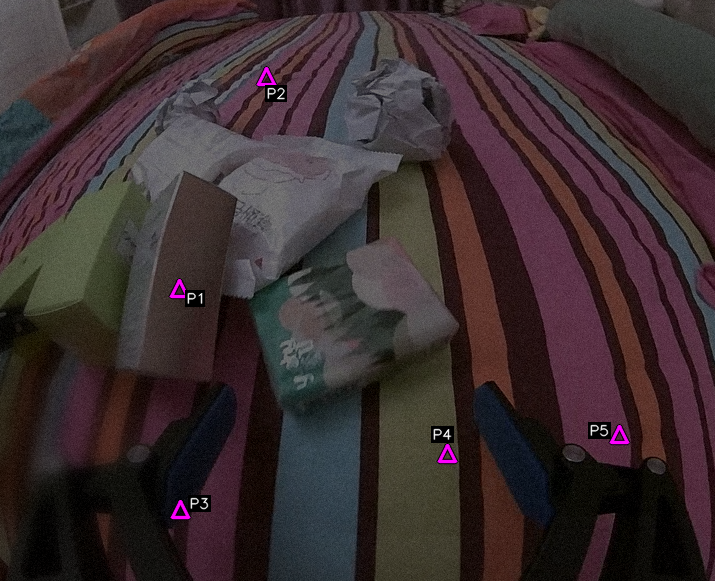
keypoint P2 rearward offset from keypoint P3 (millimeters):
320
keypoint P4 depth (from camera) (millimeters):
111
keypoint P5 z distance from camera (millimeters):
103
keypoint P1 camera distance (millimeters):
110
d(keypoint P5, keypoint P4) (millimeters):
84
